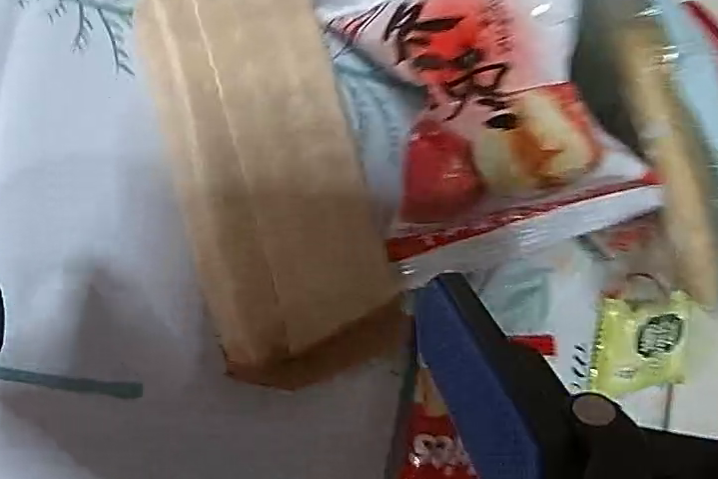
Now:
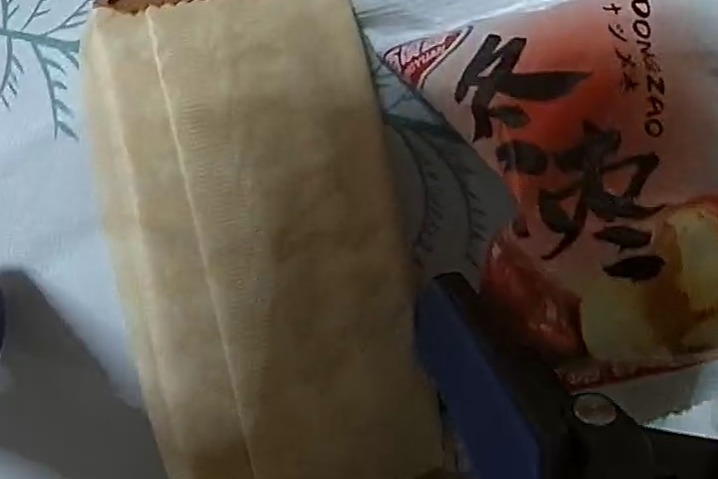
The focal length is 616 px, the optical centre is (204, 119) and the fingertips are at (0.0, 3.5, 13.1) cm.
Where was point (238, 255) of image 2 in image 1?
[255, 142]
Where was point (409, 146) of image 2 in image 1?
[346, 84]
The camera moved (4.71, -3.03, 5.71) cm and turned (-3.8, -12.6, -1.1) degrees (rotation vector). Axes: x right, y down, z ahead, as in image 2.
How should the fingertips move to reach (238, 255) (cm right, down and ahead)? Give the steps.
Same point in image 1: (255, 142)
Lens distortion: small
Without the rotation = (255, 142) rotated by (3.8, 12.6, 1.1) degrees = (396, 103)
Parallax in x = 396 − 238 = 158 px
Pixels from centre = 396 − 204 = 192 px
Depth = (focal length × move right − pixels from centre × move ahead) / parallax = (616 × 4.71 − 192 × 5.71) / 158 = (2901.36 − 1096.32) / 158 = 1805.04 / 158 = 11.4 cm
Right of the camera = (x − centre x) × depth / focal length = (238 − 204) × 11.4 / 616 = 0.6 cm
Down from the camera = (y − centre y) × depth / focal length = (255 − 119) × 11.4 / 616 = 2.5 cm
From the fingertips = (right, down, depth) − fingertips = (0.6, 2.5, 11.4) − (0.0, 3.5, 13.1) = (0.6, -1.0, -1.7) cm
Would closing now pinch that exact spot? maybe
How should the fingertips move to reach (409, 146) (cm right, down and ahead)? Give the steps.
Same point in image 1: (346, 84)
Lens distortion: small
Without the rotation = (346, 84) rotated by (3.8, 12.6, 1.1) degrees = (501, 42)
Parallax in y = 42 − 146 = -104 px
Pixels from centre = 42 − 119 = -77 px
Depth = (focal length × move down − pixels from centre × move ahead) / parallax = (616 × (-3.03) − (-77) × 5.71) / (-104) = (-1866.48 − (-439.67)) / (-104) = -1426.81 / (-104) = 13.7 cm
Right of the camera ≈ 4.8 cm
Down from the camera ≈ 0.6 cm
From the fingertips = (right, down, depth) − fingertips = (4.8, 0.6, 13.7) − (0.0, 3.5, 13.1) = (4.8, -2.9, 0.6) cm
Would closing now pinch that exact spot? no
